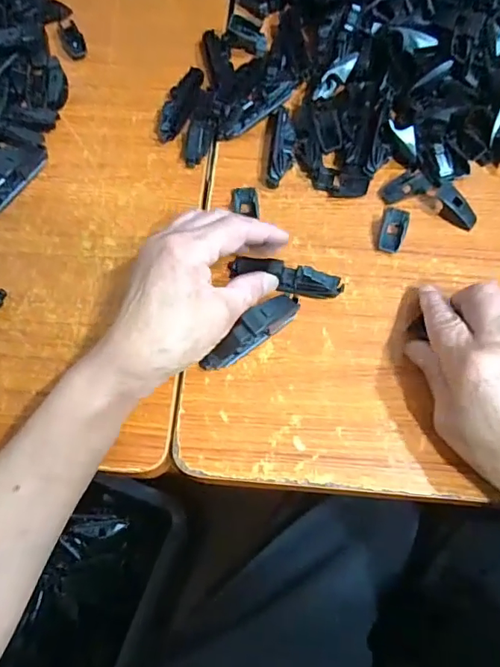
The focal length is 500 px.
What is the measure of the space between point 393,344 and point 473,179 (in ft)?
0.565

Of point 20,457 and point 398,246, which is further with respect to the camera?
point 398,246

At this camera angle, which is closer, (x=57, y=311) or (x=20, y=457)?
(x=20, y=457)

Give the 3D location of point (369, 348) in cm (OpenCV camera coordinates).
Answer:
(8.5, 1.1, 35.6)

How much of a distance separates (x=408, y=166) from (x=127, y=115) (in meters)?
0.248

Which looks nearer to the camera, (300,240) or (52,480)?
(52,480)

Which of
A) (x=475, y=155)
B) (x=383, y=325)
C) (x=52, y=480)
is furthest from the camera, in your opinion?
(x=475, y=155)

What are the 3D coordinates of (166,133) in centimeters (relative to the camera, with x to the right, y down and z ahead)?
(-7.0, -16.9, 42.4)

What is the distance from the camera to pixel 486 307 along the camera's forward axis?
308mm

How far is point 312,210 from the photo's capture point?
403mm

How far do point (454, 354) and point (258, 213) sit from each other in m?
0.181

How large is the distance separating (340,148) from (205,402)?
23.1 centimetres

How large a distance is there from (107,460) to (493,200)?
35.8 centimetres

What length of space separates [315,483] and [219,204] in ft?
0.745

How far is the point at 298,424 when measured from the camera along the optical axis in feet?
1.093

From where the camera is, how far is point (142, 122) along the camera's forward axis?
1.450 feet

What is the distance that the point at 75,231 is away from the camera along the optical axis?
39.8cm

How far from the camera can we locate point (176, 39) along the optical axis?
491 millimetres

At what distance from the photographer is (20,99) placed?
0.441 meters

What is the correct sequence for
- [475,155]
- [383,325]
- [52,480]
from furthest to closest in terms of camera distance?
1. [475,155]
2. [383,325]
3. [52,480]

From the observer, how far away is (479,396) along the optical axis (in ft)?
0.928

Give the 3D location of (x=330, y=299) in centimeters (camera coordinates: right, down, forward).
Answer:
(6.0, -2.5, 37.0)

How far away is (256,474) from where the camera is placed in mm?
319
